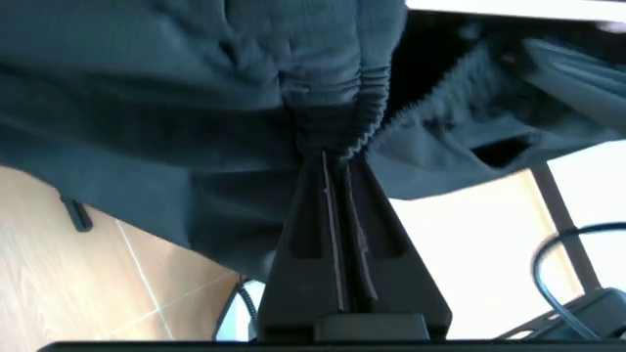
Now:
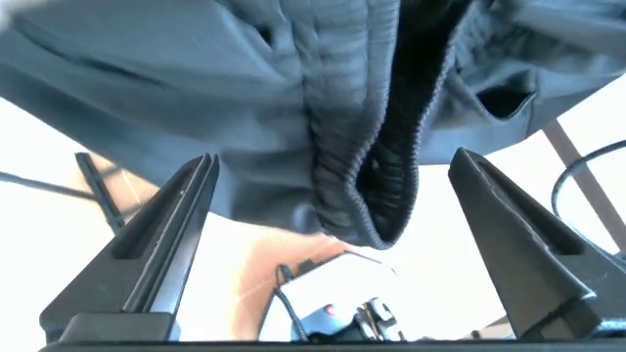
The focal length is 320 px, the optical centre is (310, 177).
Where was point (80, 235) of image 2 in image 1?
[27, 209]
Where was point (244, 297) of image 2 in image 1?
[204, 287]
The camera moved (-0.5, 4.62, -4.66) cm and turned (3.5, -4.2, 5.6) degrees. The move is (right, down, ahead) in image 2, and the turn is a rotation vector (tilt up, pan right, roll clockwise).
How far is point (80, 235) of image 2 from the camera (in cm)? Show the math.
Match in image 1: (27, 209)
Lens distortion: small
Without the rotation = (27, 209) rotated by (-3.5, 4.2, -5.6) degrees = (69, 252)
Shift in y = 252 - 235 = 17 px
Pixels from centre = 252 - 177 = 75 px
Depth = (focal length × move down - pixels from centre × move ahead) / shift = (320 × 4.62 - 75 × (-4.66)) / 17 = (1478.4 - (-349.5)) / 17 = 1827.9 / 17 = 107.5 cm
